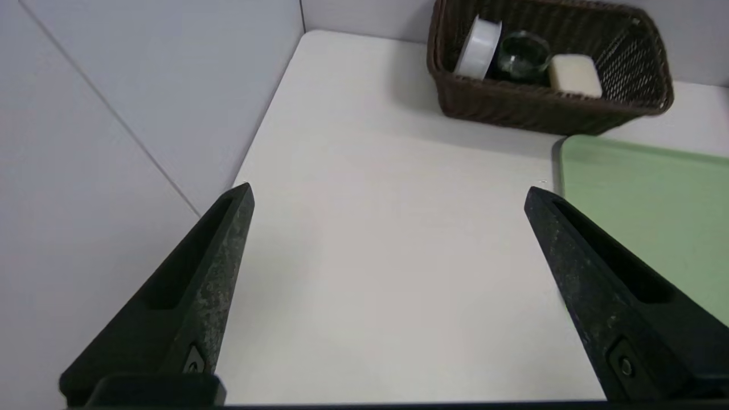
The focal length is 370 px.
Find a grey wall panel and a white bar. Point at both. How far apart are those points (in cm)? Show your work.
Grey wall panel: at (114, 114), depth ≈ 28.2 cm
White bar: at (576, 74), depth ≈ 52.9 cm
Offset in the image plane ≈ 51.7 cm
Depth offset = 52.9 - 28.2 = 24.7 cm
Total distance = √(offset in the image plane² + depth offset²) = √(51.7² + 24.7²) = 57.3 cm
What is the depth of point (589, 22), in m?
0.521
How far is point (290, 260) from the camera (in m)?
0.433
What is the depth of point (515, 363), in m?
0.374
